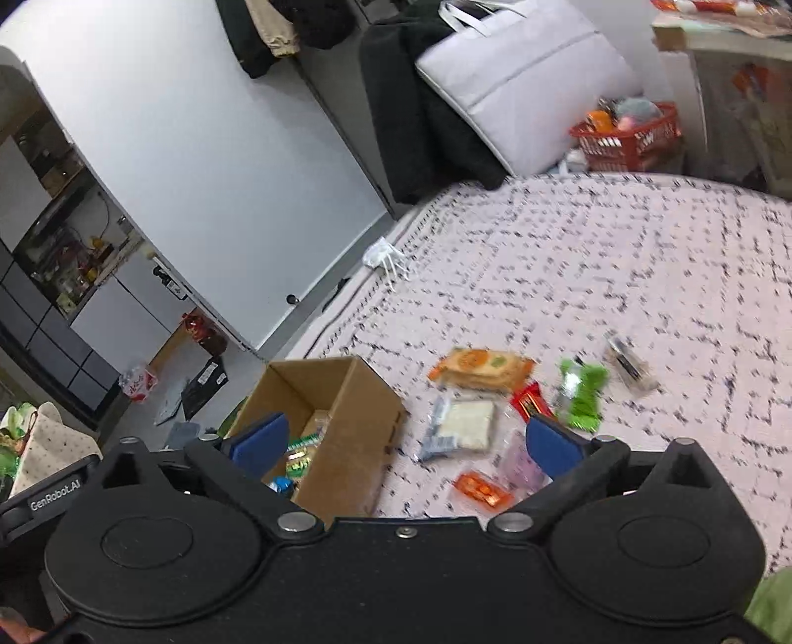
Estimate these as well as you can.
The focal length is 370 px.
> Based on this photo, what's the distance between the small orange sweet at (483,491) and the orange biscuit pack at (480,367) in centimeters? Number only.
12.3
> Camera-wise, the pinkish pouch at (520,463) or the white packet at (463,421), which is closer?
pinkish pouch
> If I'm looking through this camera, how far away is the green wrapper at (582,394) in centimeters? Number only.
27.2
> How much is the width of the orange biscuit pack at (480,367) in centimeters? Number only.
4.2
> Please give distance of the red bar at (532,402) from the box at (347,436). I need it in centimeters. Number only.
16.3
